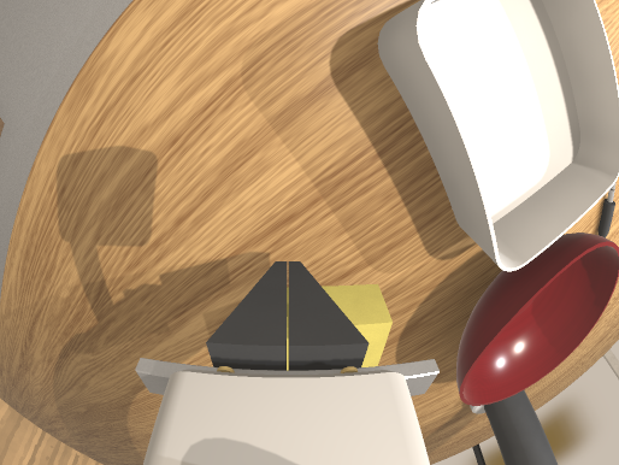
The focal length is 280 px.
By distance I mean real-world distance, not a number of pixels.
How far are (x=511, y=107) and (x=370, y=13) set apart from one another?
0.297ft

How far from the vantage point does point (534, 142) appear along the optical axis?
126 mm

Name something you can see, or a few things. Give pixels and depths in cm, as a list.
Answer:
- tray (512,101): 11.5 cm
- bowl (540,321): 19.4 cm

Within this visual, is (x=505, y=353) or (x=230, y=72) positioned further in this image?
(x=505, y=353)

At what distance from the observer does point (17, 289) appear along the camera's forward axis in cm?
15.9

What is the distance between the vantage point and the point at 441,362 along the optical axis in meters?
0.22

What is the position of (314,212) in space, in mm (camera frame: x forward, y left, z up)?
(143, -3, 10)

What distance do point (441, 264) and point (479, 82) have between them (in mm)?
111

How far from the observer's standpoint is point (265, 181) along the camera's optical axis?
133 millimetres

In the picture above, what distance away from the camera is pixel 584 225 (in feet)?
0.54

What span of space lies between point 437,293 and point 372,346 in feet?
0.21

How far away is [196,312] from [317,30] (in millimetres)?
179

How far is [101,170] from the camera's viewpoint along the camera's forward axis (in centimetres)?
12.1

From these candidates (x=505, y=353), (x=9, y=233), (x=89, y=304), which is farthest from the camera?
(x=9, y=233)

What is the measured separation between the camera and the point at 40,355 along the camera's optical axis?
21.2cm

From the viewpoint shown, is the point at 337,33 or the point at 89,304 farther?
the point at 89,304

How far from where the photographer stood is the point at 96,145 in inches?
4.50

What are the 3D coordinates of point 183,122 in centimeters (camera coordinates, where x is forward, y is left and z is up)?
(11.6, 5.9, 5.2)
